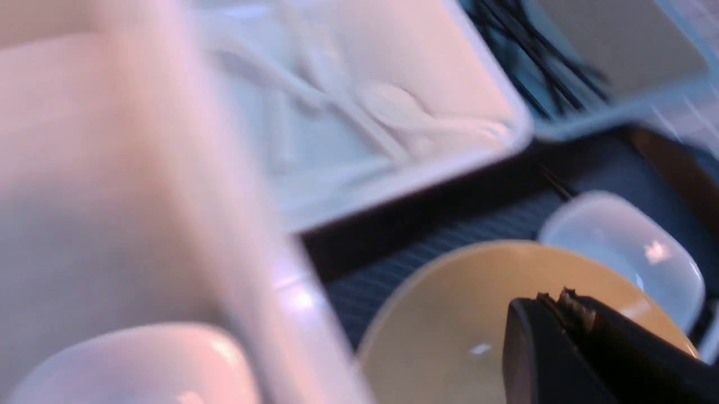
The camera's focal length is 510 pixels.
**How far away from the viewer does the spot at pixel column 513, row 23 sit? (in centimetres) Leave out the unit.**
51.4

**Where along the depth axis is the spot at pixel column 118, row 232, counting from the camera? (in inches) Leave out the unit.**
13.8

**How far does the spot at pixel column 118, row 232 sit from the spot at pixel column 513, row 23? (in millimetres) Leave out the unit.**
413

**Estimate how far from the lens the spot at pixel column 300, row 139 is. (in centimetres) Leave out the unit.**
40.5

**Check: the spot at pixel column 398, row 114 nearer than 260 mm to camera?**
no

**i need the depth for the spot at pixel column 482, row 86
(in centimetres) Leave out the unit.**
37.2

